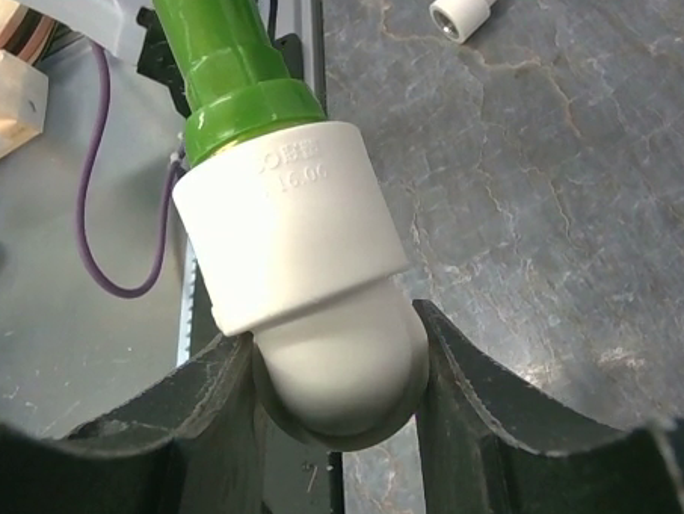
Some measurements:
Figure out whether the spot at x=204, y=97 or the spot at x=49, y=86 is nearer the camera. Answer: the spot at x=204, y=97
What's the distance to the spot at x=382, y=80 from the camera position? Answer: 47.8cm
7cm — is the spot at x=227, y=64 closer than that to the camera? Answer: no
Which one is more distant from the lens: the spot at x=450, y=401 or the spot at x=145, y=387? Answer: the spot at x=145, y=387
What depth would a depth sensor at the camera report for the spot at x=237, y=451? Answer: 9.6cm
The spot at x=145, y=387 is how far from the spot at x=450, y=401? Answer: 41.2cm
